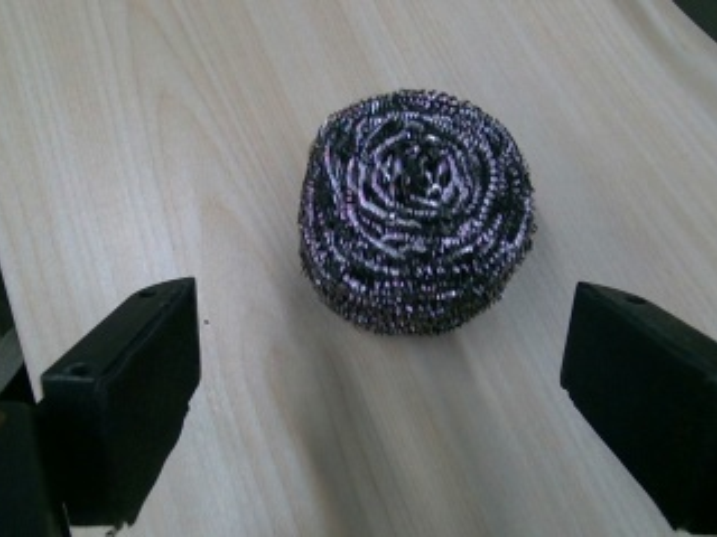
Input: Seen from the camera, which is farther off, the scrub ball at (417, 209) or the spot at (99, 260)? Reply in plain English.
Output: The spot at (99, 260) is further away.
Input: How far away does the spot at (119, 200) sit from the point where this was shot? Give it in cm. Reply in plain English.
Output: 15.1 cm or so.
Input: Camera-to-spot at (464, 164) range? Give it in cm. Reply in plain English.
Output: The camera is 11.3 cm from the spot at (464, 164).
Input: Can you see whether the spot at (700, 350) or the spot at (411, 265) is farther from the camera? Reply in plain English.
Output: That would be the spot at (411, 265).
Input: I'd like the distance from the camera to the spot at (350, 361). Give it in cm. Reply in plain English.
Output: Roughly 14.1 cm.
